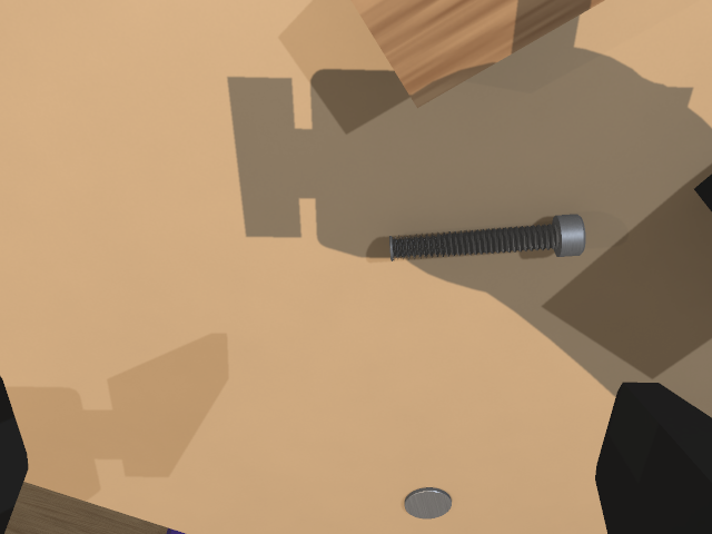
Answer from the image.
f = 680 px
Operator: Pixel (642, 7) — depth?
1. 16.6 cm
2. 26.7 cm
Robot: 1
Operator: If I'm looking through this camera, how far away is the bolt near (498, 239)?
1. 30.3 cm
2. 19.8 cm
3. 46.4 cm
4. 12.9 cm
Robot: 2
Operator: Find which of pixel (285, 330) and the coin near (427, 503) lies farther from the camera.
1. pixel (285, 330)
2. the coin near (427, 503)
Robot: 2
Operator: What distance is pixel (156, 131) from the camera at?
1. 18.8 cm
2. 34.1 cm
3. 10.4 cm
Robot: 1
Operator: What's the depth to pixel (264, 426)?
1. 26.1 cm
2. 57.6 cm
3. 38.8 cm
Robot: 1
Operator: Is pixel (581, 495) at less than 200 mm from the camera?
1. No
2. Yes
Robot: 1
